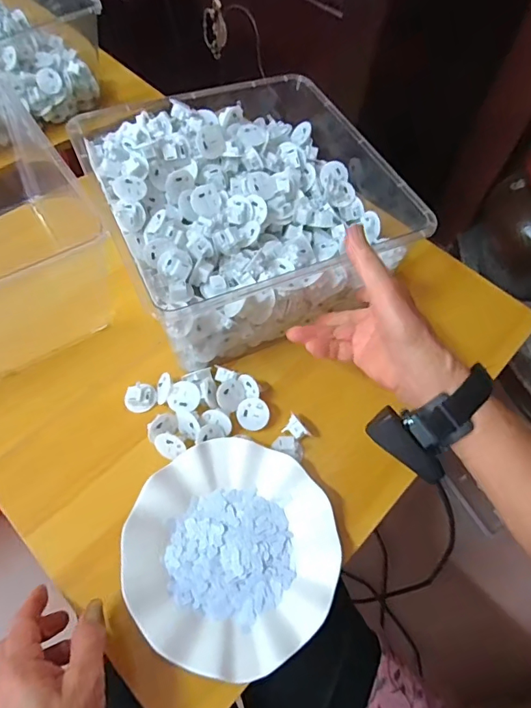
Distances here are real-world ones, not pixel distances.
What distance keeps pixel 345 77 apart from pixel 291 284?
1.338ft

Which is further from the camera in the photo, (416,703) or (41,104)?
(41,104)

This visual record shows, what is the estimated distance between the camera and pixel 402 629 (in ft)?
2.756

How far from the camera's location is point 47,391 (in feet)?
1.630

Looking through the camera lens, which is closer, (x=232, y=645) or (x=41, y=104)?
(x=232, y=645)

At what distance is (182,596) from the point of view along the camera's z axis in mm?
388

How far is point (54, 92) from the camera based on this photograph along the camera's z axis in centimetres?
68.1

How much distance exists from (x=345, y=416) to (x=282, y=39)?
596mm

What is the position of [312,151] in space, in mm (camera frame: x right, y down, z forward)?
(58, -250, 569)

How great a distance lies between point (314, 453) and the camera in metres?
0.475

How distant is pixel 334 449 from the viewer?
477mm

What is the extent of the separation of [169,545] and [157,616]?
0.183 feet

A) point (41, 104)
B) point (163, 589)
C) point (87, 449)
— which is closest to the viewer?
point (163, 589)

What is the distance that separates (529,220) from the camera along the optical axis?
3.339 feet

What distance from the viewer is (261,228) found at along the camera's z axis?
0.502 metres

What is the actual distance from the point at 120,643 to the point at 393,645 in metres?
0.635

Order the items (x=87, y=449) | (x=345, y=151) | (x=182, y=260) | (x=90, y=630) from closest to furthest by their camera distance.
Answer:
(x=90, y=630) → (x=182, y=260) → (x=87, y=449) → (x=345, y=151)

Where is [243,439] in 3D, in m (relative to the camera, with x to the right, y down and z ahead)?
(-0.022, 0.083, 0.446)

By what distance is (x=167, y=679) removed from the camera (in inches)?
14.50

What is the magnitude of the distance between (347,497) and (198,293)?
9.86 inches

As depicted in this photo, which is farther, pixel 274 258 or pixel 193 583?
pixel 274 258

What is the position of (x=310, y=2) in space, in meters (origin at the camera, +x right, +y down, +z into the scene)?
(0.063, -0.489, 0.639)

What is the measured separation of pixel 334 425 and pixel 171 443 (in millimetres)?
169
